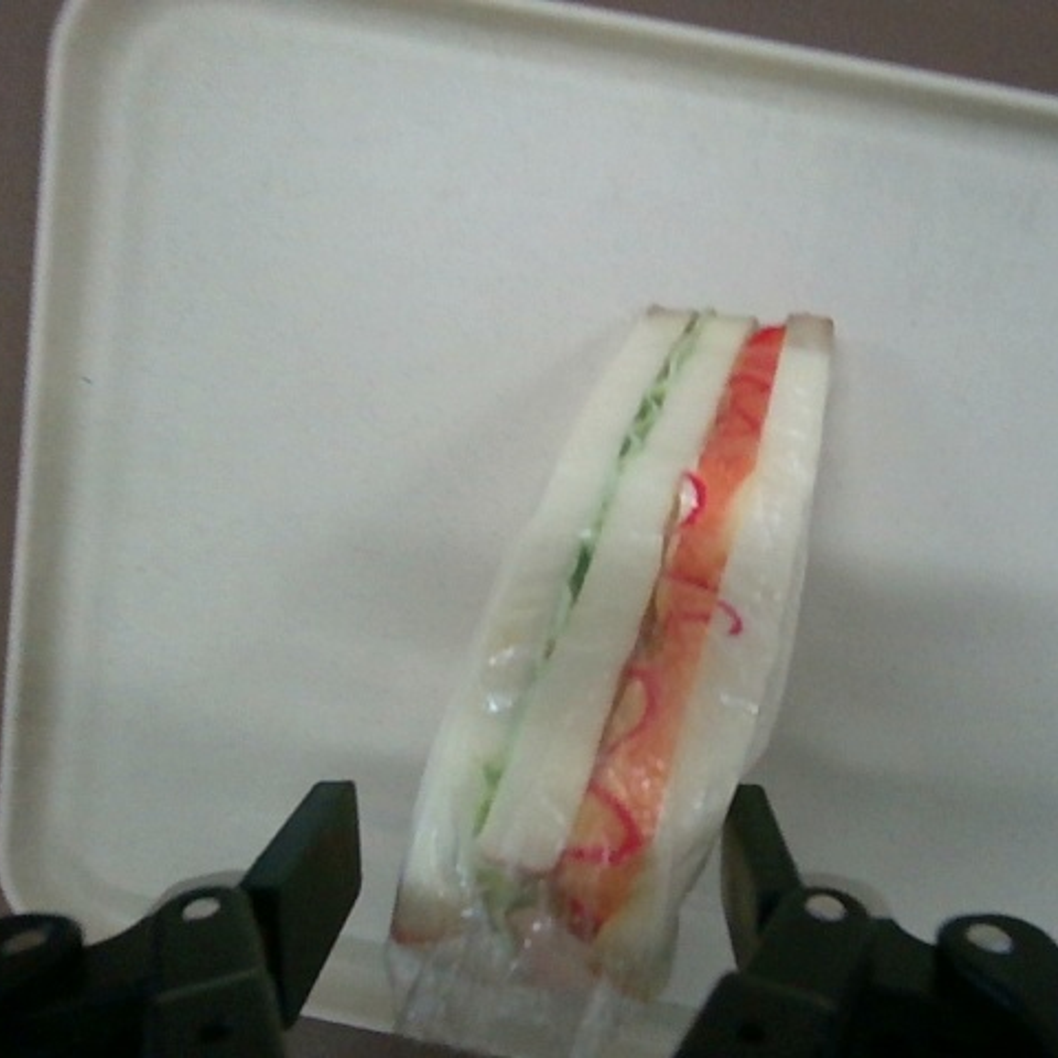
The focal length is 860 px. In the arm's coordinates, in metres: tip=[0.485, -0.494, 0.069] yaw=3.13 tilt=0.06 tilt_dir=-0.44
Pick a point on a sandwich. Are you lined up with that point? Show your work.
Sandwich: at (624, 662)
Spot straight below the gripper: (544, 814)
Gap right in the picture ≈ 0.017 m
Gap up in the picture ≈ 0.034 m
Picture right, in the arm's axes = (cos(yaw), sin(yaw)) = (cos(3.13), sin(3.13)) = (-1.000, 0.012)
Picture up, in the arm's axes = (-sin(yaw), cos(yaw)) = (-0.012, -1.000)
Move = gap right × picture right + gap up × picture up = 0.017 × (-1.000, 0.012) + 0.034 × (-0.012, -1.000) = (-0.017, -0.034) m
Target = tip + move = (0.485, -0.494) + (-0.017, -0.034) = (0.468, -0.528) m
Distance to move = √((-0.017)² + (-0.034)²) = 0.038 m
Lined up (within 0.02 m)? 0.038 ≥ 0.02, so no
